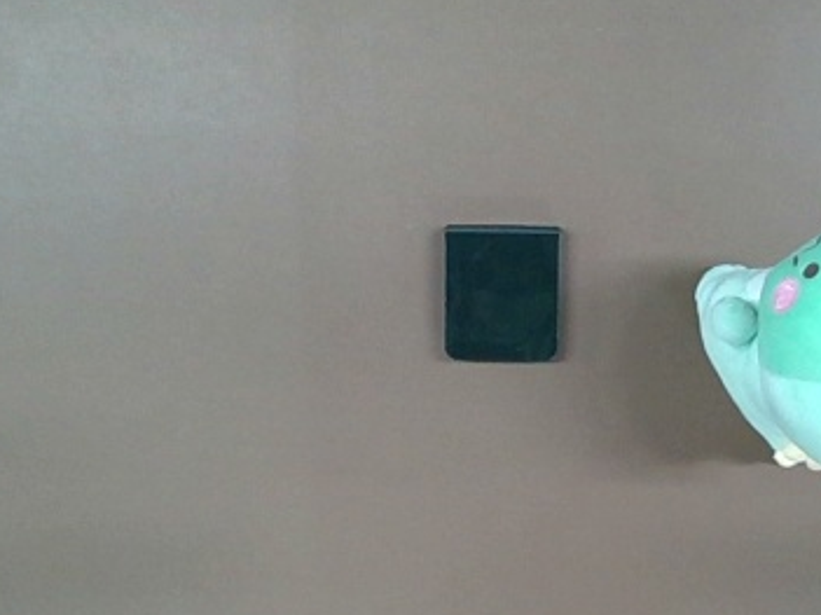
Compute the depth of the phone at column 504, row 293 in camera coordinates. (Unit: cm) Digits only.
57.2
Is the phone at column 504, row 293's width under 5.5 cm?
No.
